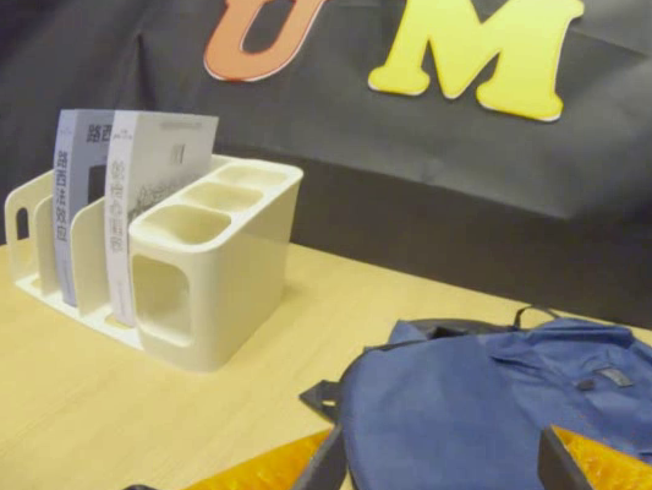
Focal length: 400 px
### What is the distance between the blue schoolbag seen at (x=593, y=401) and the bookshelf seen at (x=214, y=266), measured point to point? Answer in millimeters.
372 mm

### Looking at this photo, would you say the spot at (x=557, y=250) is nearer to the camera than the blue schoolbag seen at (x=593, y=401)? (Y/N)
N

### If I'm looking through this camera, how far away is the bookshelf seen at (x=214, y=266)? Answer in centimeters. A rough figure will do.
34 cm

